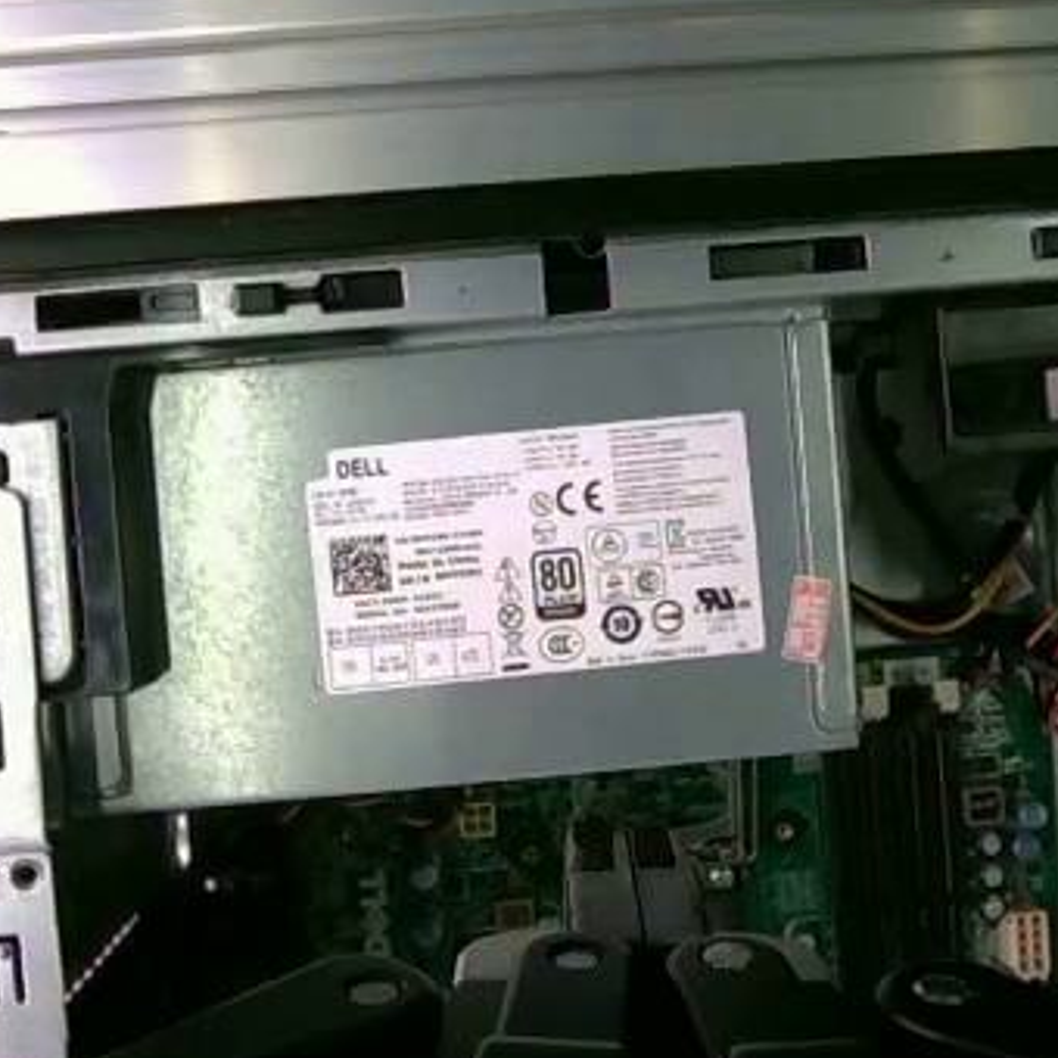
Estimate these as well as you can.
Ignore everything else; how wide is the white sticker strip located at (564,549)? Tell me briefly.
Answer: Around 4.2 centimeters, I'd say.
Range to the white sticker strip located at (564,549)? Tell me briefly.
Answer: Estimated at 21.7 centimeters.
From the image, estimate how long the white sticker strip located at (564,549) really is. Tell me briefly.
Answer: 7.7 centimeters end to end.
